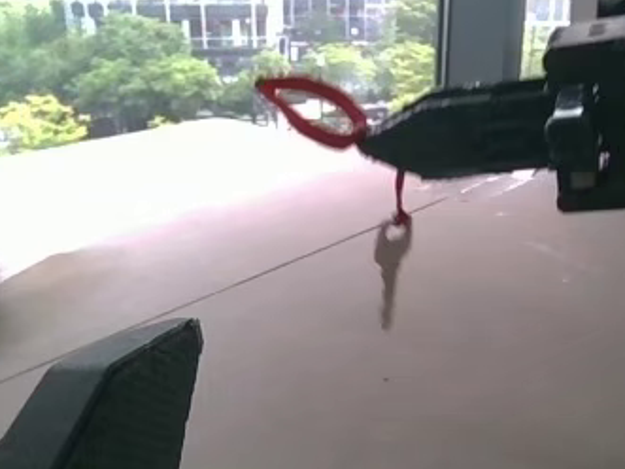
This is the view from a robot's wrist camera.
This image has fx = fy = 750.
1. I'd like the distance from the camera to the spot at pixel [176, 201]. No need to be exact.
62 cm
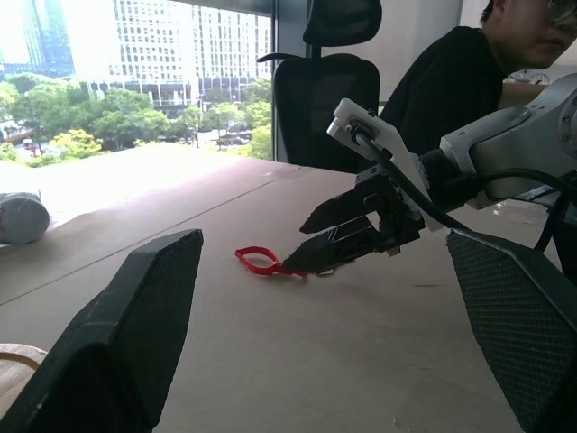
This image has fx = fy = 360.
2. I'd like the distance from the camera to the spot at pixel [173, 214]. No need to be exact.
47 cm
